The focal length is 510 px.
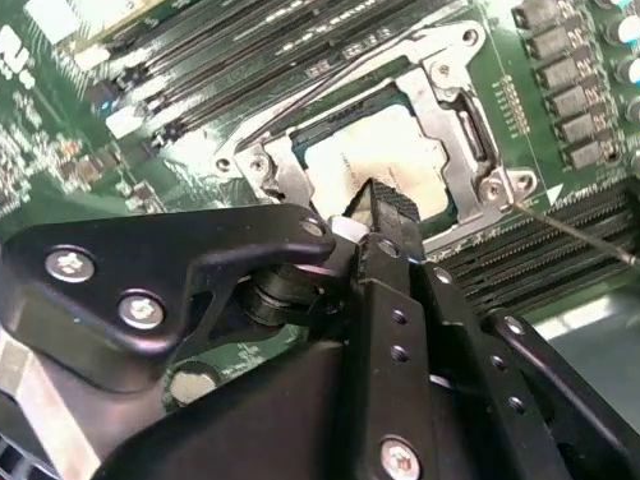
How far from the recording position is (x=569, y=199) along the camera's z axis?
18.7 cm

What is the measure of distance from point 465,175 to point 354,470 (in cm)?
13.5

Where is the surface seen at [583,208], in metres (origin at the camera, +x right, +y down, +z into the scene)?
(0.100, -0.012, 0.187)

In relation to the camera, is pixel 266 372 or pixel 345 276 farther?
pixel 345 276

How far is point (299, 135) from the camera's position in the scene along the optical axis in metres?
0.175

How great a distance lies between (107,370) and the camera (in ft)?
0.229

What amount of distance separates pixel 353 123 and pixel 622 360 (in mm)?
133

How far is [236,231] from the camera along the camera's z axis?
4.03 inches

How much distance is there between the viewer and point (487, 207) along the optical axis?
185 mm

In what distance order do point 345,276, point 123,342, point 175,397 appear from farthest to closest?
point 175,397 → point 345,276 → point 123,342

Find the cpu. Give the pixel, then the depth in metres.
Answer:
(382, 158), 0.175 metres

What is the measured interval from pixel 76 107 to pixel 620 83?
0.188 metres

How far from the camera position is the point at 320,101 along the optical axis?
0.563ft

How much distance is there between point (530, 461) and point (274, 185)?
0.134 metres

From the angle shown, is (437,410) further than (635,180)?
No

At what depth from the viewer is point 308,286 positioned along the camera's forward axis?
114mm

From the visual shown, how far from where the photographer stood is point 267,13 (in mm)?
161

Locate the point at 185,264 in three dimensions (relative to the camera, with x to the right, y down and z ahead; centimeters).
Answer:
(-2.2, 0.4, 8.7)
